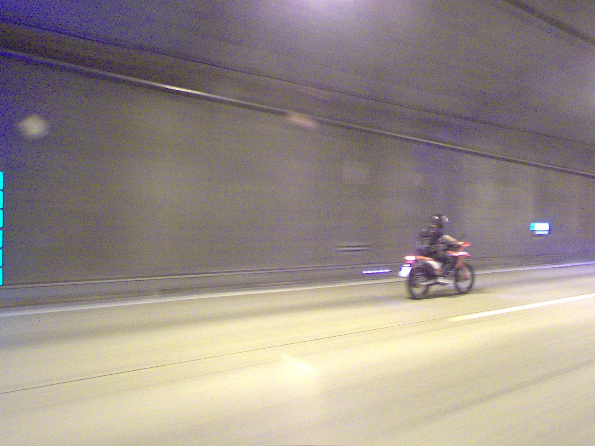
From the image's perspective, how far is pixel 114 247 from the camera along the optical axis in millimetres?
8189

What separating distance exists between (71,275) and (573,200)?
21772 mm

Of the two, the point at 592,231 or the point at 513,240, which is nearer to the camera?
the point at 513,240

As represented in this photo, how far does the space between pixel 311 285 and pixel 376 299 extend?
74.9 inches

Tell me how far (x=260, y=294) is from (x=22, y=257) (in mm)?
4750

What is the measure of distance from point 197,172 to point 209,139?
88cm

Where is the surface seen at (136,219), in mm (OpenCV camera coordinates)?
(-3659, -71, 8439)

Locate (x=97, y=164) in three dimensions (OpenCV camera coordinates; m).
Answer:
(-4.31, -1.21, 8.06)

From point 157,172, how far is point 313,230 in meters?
4.48

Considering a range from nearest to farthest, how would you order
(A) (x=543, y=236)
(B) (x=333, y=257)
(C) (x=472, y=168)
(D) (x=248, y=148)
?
(D) (x=248, y=148), (B) (x=333, y=257), (C) (x=472, y=168), (A) (x=543, y=236)

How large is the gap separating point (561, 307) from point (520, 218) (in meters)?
10.7

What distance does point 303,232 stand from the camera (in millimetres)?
10605

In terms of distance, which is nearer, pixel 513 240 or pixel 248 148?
pixel 248 148

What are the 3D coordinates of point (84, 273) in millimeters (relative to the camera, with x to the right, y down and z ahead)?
(-4522, 1033, 7910)

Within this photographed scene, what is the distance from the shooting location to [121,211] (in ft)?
27.2

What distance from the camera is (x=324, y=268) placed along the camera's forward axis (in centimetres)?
1068

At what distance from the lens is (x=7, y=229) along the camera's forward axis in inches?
287

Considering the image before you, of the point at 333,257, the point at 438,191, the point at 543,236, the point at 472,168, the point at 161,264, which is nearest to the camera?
the point at 161,264

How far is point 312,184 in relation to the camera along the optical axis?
35.0 ft

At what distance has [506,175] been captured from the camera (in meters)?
15.5

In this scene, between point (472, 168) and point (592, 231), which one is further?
point (592, 231)

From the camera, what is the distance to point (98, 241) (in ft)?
26.4

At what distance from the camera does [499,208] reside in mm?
15265
